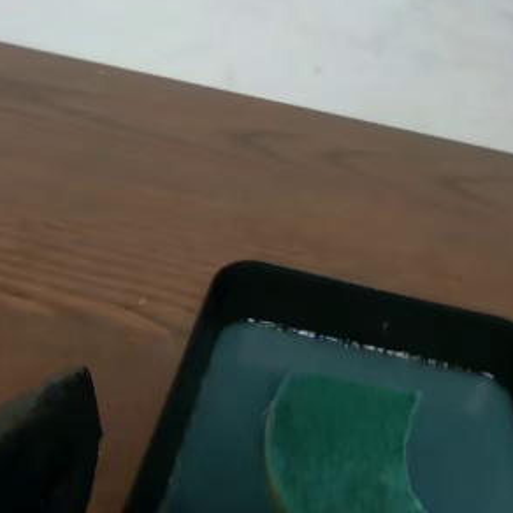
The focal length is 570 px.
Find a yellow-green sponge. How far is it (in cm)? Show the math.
Location: (339, 422)
Edge pixels: (266, 443), (404, 443)
Size in pixels = 404 - 266 = 138 px
Physical size ~ 6.2 cm
Distance from the camera = focal length * physical size / size in pixels = 570 * 6.2 / 138 = 25.6 cm
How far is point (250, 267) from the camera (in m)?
0.303
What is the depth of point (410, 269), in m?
0.407
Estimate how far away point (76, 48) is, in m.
0.552
